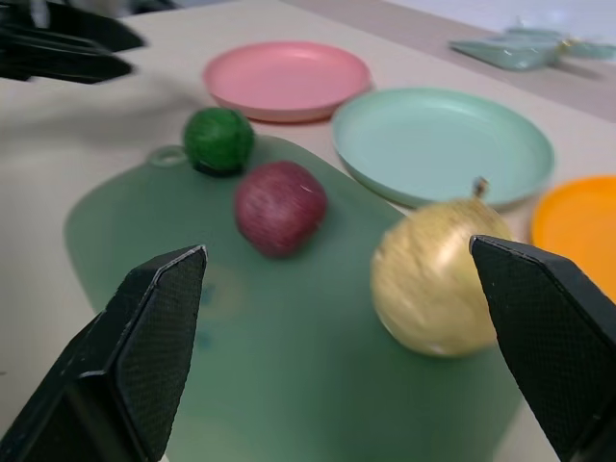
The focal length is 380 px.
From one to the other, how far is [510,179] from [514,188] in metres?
0.01

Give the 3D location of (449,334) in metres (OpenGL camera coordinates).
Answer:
(0.066, -0.048, -0.173)

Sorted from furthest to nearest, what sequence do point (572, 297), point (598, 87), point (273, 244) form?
1. point (598, 87)
2. point (273, 244)
3. point (572, 297)

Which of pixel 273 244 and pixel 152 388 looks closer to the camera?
pixel 152 388

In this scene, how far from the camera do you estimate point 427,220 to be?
17.7cm

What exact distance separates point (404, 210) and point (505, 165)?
111 mm

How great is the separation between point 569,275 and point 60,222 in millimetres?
313

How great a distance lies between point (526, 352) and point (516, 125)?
34.4 cm

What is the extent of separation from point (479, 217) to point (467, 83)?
1.242ft

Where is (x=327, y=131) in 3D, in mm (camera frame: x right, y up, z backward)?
(24, 100, -385)

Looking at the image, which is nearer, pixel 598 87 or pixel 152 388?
pixel 152 388

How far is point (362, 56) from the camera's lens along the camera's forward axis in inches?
21.14

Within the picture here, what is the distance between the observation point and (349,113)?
1.252 feet

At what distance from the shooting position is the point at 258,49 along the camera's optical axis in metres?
0.49

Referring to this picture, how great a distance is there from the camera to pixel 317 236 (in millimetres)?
274

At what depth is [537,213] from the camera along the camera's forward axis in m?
0.28

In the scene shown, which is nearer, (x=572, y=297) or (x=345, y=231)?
(x=572, y=297)

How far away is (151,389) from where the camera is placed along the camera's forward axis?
66mm

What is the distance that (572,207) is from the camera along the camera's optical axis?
29.2 centimetres

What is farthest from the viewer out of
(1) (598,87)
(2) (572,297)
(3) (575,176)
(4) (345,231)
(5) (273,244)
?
(1) (598,87)

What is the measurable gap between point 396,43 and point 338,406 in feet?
1.81

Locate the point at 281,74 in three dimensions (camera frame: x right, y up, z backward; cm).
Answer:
(-2.8, 19.4, -47.2)

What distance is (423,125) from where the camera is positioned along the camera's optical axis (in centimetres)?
38.5
